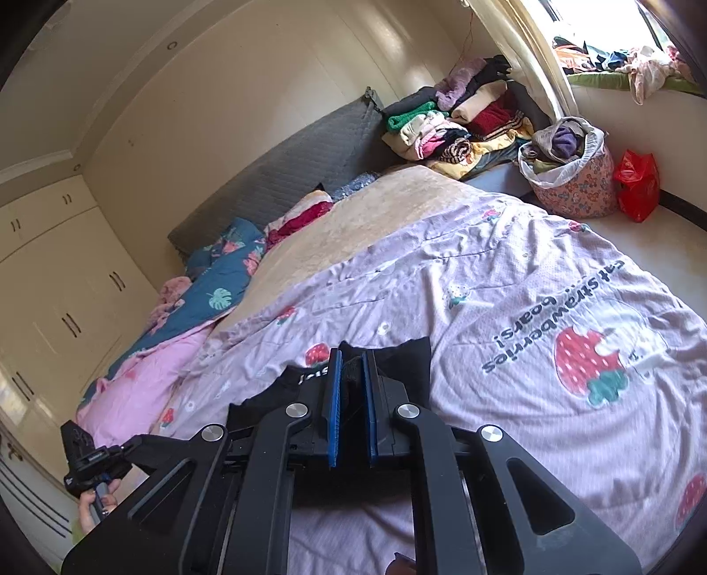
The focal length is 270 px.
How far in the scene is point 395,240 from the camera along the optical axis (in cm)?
70.3

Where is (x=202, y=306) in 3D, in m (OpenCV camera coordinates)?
(-0.654, 0.072, 1.062)

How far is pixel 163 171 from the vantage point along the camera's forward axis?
196.2 cm

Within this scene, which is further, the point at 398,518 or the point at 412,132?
the point at 412,132

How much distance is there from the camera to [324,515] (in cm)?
23.7

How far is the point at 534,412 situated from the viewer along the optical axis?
0.704 feet

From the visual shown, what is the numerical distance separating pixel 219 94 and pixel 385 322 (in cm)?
247.8

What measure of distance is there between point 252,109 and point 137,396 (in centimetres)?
223.0

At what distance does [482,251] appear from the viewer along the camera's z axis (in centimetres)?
49.9

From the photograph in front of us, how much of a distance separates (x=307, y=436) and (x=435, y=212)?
71.7 cm

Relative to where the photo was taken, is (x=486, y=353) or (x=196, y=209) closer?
(x=486, y=353)

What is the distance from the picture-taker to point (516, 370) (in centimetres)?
26.9

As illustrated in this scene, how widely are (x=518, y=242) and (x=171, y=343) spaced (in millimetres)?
1184

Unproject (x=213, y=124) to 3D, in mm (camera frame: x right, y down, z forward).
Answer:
(-1215, -1458, 1839)

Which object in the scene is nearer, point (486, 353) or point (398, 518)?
point (398, 518)

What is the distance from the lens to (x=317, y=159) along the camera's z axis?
6.137 ft

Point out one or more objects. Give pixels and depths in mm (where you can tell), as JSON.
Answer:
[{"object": "garment", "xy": [411, 368], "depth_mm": 348}, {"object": "floral basket", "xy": [578, 180]}, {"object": "red bag", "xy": [636, 186]}, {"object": "grey headboard", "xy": [287, 163], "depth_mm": 1895}]

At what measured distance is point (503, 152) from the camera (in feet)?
4.15
